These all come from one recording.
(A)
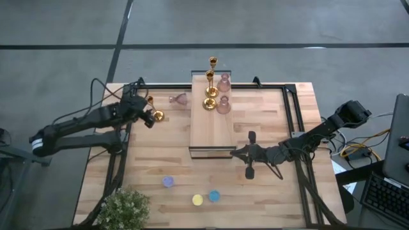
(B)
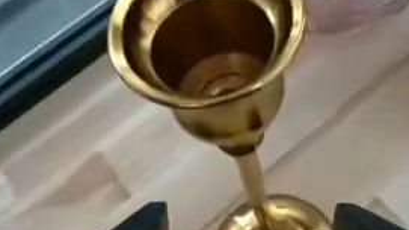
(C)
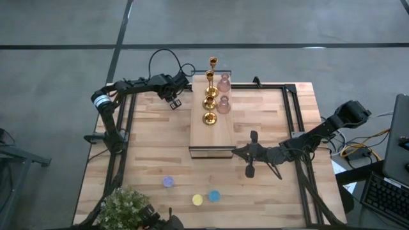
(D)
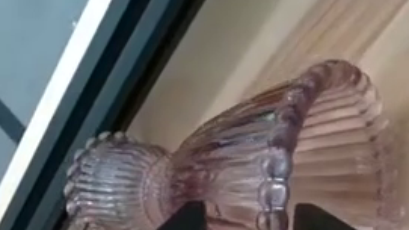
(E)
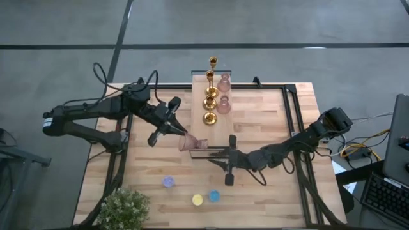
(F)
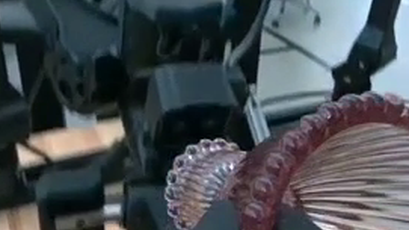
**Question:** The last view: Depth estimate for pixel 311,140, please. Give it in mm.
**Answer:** 107 millimeters

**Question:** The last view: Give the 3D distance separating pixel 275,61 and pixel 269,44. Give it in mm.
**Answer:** 246 millimeters

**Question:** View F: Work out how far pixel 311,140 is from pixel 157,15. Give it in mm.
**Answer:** 244 millimeters

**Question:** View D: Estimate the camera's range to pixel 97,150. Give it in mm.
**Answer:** 167 millimeters

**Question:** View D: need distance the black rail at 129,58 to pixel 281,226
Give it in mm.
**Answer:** 99 millimeters

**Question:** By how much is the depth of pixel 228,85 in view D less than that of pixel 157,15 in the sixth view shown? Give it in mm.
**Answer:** 164 millimeters

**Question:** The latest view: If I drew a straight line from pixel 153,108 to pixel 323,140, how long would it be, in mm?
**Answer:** 206 millimeters

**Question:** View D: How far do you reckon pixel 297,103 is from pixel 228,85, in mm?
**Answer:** 66 millimeters

